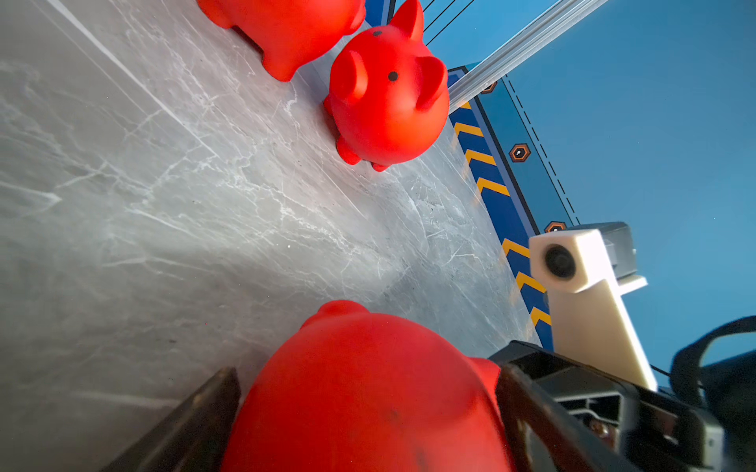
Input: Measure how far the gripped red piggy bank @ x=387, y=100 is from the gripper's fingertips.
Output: about 18 centimeters
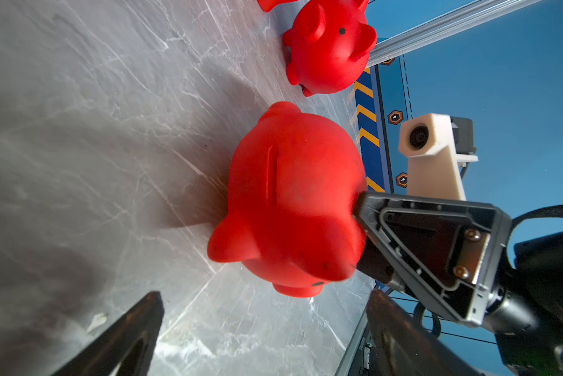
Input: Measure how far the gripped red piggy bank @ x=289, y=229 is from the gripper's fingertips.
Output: about 4 centimeters
